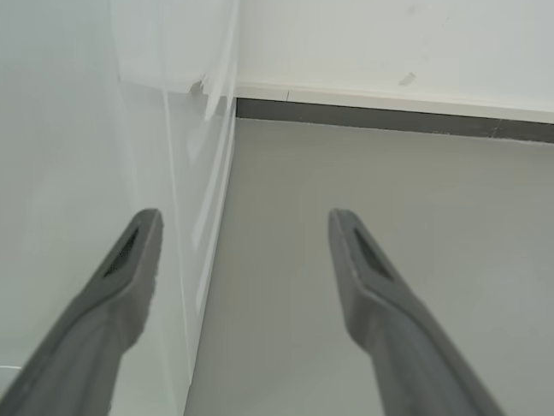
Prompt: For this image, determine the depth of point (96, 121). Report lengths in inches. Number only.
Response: 6.2

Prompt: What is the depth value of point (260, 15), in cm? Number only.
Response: 70.2

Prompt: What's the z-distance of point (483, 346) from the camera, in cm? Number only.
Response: 51.5

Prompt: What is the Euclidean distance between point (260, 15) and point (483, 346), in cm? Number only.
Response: 58.5

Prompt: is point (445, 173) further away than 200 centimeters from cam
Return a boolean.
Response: False

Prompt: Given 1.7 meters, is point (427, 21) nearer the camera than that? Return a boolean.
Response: True

